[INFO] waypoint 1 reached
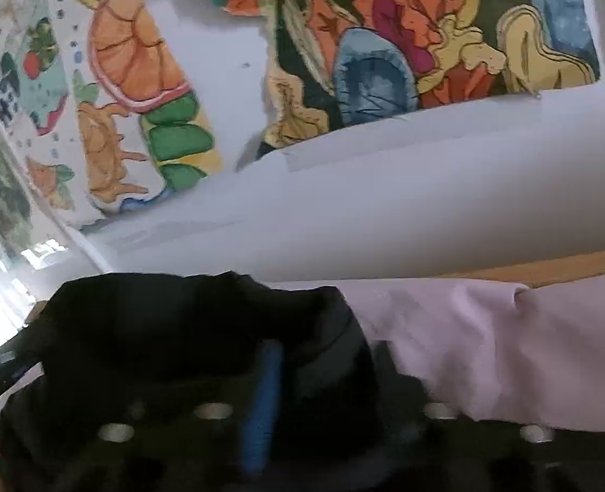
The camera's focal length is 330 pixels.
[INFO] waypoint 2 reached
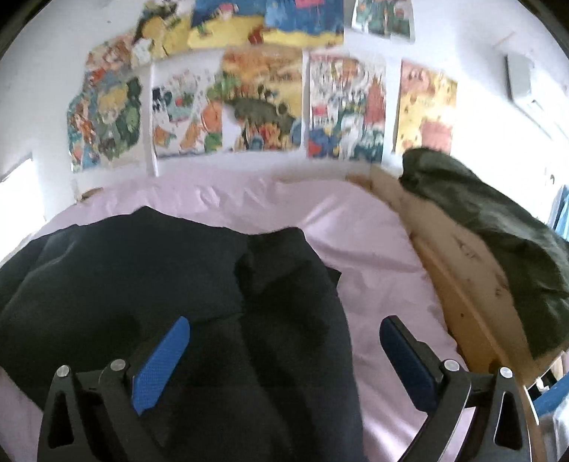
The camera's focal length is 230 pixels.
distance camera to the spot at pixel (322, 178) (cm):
75.9
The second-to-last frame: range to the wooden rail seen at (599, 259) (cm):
13.6
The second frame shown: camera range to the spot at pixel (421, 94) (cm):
59.3
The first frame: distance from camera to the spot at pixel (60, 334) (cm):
15.5
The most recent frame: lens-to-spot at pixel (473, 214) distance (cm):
26.5
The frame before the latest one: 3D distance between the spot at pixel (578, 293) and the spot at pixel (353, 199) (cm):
15.6
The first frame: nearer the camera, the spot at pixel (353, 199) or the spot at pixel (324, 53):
spot at pixel (324, 53)
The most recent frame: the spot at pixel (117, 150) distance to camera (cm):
68.9
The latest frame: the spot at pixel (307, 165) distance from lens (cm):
74.1
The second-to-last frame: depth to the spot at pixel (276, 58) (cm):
17.4
